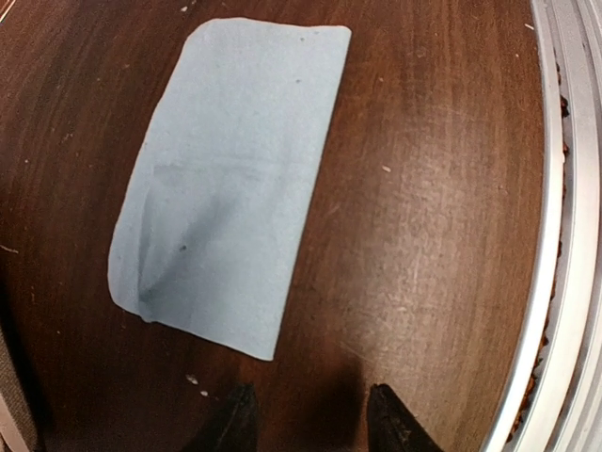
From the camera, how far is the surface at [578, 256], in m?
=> 0.112
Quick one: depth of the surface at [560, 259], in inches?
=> 4.4
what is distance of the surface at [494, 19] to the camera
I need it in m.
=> 0.125
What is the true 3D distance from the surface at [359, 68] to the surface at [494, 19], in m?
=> 0.093
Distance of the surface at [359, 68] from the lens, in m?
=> 0.119
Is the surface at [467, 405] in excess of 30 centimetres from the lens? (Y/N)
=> N
